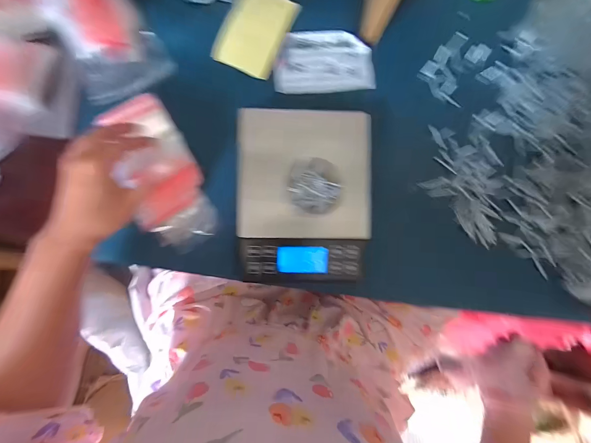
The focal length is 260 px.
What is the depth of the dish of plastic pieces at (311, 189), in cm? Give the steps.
Endpoints: (314, 157), (314, 214)
Physical size ≈ 6.8 cm
Size in pixels = 214 − 157 = 57 px
Distance = focal length × physical size / size in pixels = 260 × 6.8 / 57 = 31.0 cm
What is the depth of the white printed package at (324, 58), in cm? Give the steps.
Endpoints: (273, 70), (373, 65)
Physical size ≈ 13.8 cm
Size in pixels = √((373 − 273)² + (70 − 65)²) = 100 px
Distance = focal length × physical size / size in pixels = 260 × 13.8 / 100 = 35.9 cm
